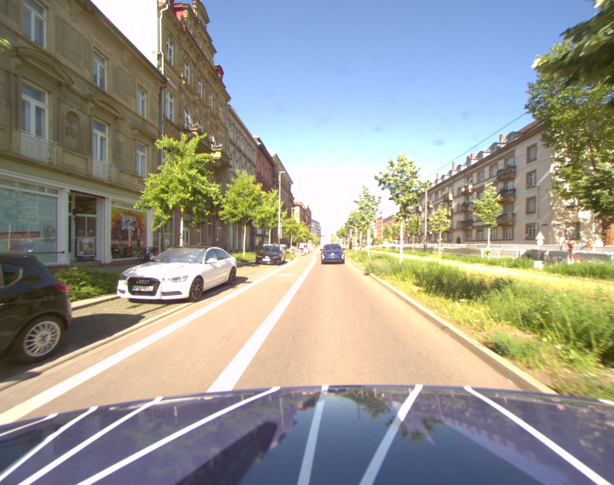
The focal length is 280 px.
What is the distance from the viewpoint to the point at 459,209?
5101 cm

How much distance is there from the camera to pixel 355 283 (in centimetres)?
1117

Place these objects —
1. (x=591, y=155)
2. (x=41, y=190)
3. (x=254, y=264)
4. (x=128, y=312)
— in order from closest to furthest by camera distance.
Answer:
(x=128, y=312)
(x=41, y=190)
(x=254, y=264)
(x=591, y=155)

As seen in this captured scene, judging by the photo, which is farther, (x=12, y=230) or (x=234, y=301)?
(x=12, y=230)

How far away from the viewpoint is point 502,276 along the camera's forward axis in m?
12.7

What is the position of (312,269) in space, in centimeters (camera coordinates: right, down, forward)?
(41, 174, 1765)

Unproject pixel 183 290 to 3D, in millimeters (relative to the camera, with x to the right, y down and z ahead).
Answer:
(-3366, 1322, 7877)

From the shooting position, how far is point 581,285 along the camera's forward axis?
396 inches

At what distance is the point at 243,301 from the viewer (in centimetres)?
824

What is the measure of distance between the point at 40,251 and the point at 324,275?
11.9 metres

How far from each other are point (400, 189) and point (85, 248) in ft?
51.1

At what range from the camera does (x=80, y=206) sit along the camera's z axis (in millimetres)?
19253

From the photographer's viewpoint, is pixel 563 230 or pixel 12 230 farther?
pixel 563 230

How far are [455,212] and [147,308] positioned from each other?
56235 mm

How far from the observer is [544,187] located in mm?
29827

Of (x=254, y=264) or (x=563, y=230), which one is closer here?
(x=254, y=264)

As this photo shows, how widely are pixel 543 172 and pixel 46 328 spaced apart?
4122 cm

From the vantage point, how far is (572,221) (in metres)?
28.4

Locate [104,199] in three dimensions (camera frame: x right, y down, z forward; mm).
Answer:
(-10283, -2153, 14943)

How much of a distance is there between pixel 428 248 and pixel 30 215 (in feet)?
123

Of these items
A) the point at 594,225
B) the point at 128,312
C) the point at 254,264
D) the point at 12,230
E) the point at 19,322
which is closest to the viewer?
the point at 19,322

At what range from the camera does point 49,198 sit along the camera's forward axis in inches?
483

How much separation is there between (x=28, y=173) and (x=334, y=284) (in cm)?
1237
